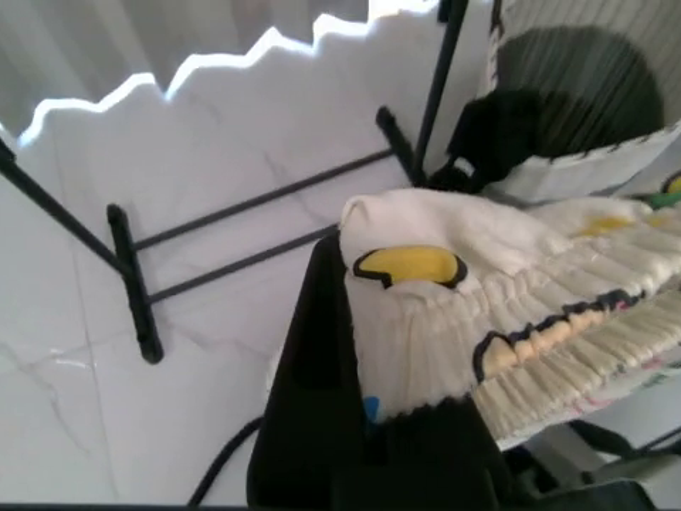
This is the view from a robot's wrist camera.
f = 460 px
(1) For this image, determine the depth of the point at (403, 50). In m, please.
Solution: Approximately 1.324 meters.
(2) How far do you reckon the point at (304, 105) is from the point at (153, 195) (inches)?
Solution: My estimate is 18.1 inches.
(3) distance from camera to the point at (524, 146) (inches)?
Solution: Depth: 25.7 inches.
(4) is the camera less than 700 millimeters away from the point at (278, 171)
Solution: No
